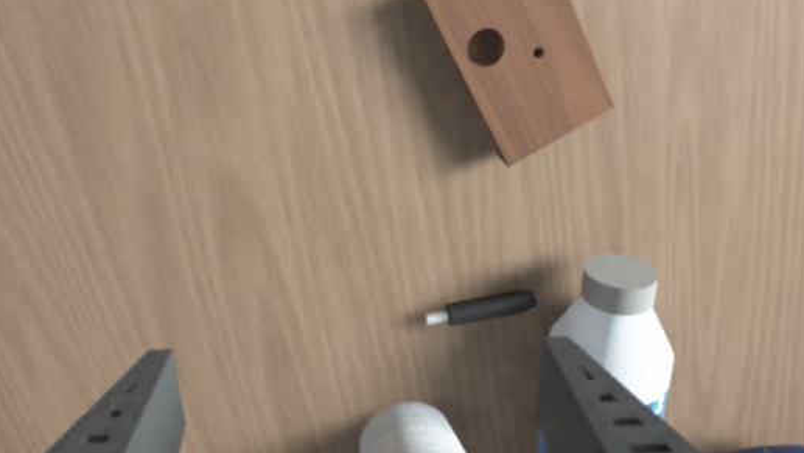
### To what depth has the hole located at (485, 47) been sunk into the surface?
0.008 metres.

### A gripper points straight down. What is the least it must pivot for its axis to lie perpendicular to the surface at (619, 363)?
33 deg.

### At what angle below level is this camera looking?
61 deg.

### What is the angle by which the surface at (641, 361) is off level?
29 deg.

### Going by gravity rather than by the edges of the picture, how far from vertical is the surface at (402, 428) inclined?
7 deg.

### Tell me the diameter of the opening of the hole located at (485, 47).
0.015 metres.

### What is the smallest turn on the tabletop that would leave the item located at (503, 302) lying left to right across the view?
6 deg.

